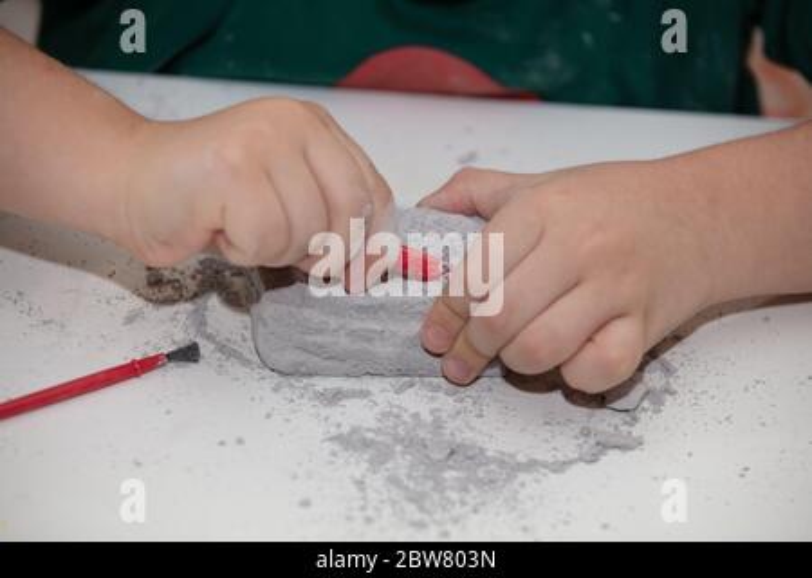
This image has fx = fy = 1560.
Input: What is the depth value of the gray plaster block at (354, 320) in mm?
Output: 514 mm
